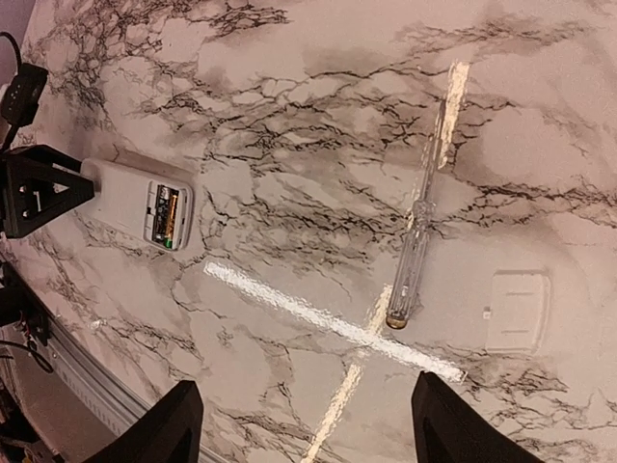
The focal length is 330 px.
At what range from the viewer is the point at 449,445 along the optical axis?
0.068 m

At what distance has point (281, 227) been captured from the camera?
0.706 feet

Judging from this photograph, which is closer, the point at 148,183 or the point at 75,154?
the point at 148,183

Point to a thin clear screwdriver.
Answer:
[417, 246]

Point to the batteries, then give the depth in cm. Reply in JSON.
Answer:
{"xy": [166, 214], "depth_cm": 23.6}

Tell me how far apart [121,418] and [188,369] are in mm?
190

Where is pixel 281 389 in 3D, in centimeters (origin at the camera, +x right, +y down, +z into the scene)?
(-1.5, 12.1, 23.2)

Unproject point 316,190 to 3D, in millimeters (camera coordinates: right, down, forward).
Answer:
(10, -24, 202)

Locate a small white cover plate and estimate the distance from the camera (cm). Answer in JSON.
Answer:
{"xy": [517, 311], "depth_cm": 16.2}

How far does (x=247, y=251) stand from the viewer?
22.7 cm

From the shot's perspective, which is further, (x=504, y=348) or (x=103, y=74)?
(x=103, y=74)

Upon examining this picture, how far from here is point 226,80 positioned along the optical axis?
0.716ft

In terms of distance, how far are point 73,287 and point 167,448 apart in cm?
36.6

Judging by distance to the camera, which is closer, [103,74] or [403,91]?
[403,91]

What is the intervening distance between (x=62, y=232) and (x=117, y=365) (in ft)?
0.565

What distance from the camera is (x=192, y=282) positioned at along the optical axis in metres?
0.252

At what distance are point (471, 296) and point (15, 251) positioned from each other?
25.18 inches

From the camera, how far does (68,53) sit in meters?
0.304

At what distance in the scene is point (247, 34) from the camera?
0.207 m

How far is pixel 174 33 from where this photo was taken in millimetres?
233
